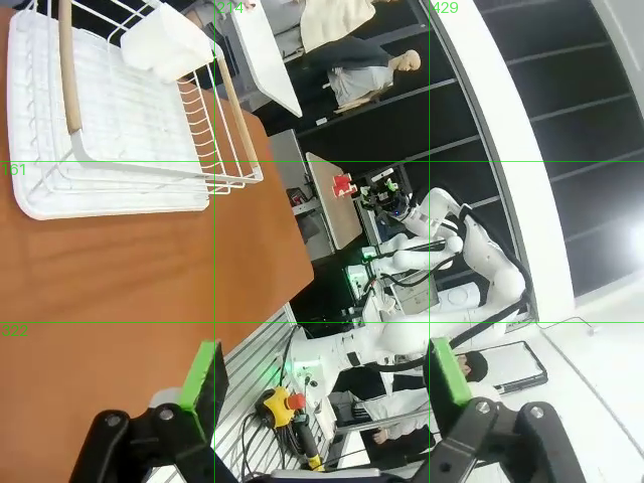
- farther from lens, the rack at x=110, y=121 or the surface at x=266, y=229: The surface at x=266, y=229.
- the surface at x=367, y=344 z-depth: 1.02 m.
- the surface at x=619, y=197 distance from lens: 4.29 m.
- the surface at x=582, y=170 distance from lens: 4.36 m.
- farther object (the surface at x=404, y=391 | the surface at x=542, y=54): The surface at x=542, y=54.
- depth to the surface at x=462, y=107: 4.47 m.
